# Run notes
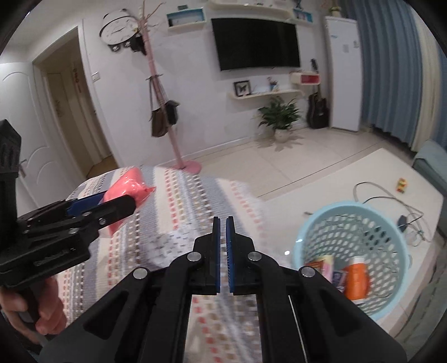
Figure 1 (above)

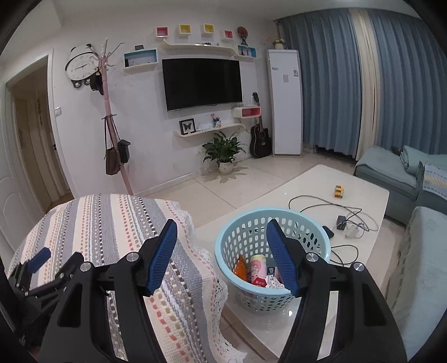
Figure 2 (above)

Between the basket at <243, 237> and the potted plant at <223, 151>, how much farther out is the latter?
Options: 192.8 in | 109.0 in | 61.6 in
61.6 in

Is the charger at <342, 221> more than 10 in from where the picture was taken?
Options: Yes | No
Yes

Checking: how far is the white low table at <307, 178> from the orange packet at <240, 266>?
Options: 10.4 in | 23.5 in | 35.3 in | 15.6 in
35.3 in

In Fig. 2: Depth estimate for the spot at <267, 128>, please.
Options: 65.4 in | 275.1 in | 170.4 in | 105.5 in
105.5 in

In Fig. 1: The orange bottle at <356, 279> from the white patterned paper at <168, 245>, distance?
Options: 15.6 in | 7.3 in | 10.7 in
15.6 in

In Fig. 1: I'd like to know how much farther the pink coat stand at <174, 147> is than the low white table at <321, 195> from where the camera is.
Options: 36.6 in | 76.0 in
36.6 in

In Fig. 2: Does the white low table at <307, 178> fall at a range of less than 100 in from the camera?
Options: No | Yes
Yes

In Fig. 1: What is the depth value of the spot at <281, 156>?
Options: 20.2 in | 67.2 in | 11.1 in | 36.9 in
67.2 in

